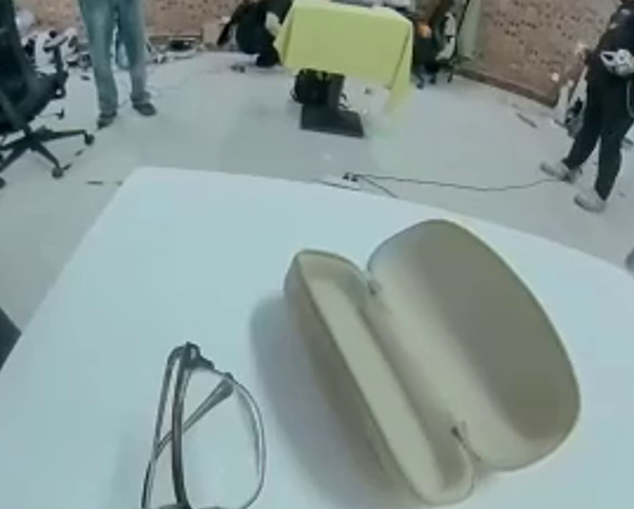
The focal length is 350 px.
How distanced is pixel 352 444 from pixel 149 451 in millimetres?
117

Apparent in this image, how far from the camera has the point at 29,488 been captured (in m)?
0.120

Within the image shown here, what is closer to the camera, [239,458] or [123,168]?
[239,458]

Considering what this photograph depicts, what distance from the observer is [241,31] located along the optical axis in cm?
337.1

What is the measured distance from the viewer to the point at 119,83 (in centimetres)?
277.8

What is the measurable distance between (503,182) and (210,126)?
1.897 metres

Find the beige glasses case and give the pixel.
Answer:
(441, 359)

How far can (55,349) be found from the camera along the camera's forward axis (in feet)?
0.609

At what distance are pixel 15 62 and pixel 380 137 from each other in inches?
84.31

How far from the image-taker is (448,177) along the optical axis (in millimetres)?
2252

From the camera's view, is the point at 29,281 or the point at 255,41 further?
the point at 255,41

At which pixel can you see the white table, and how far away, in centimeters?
[114,316], 21.7 centimeters

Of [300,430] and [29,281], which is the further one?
[29,281]

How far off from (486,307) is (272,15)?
12.578 feet

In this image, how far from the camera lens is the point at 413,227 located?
10.78 inches

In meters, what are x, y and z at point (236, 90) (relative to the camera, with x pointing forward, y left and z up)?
(2.787, 0.568, 1.326)

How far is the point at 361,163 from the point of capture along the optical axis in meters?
2.156

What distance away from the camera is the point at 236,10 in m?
3.340

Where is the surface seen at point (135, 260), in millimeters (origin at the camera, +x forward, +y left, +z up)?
(260, 142, 0)
